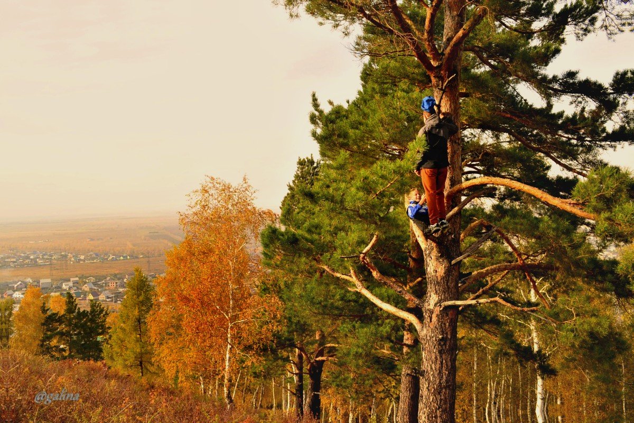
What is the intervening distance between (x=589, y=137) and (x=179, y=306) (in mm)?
15605

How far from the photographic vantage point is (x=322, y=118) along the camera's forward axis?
34.8 feet

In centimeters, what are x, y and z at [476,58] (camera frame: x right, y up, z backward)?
(391, 374, -866)

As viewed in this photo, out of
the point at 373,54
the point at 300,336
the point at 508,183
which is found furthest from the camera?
the point at 300,336

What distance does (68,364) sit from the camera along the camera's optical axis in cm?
1129

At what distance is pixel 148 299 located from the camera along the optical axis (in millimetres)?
24500

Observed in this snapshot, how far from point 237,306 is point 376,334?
24.5ft

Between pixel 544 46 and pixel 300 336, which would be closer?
pixel 544 46

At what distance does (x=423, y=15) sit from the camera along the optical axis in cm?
820

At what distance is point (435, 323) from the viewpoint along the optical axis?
5715 millimetres

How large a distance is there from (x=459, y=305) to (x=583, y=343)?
4.51 meters

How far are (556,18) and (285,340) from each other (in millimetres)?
13973

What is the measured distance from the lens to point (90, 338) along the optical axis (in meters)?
30.0

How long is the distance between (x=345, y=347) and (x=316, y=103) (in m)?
7.84

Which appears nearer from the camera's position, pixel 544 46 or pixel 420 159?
pixel 420 159

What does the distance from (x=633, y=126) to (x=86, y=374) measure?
608 inches

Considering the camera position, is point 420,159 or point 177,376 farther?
point 177,376

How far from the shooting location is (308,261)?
8578mm

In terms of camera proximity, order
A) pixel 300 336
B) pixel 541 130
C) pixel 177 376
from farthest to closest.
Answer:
pixel 177 376 > pixel 300 336 > pixel 541 130

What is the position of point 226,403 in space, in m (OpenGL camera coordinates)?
(-3.05, -6.45, -11.88)

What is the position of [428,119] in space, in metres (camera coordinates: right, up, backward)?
(1.53, 1.27, -4.86)

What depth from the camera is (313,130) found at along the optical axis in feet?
33.1

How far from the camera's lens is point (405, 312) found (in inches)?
240
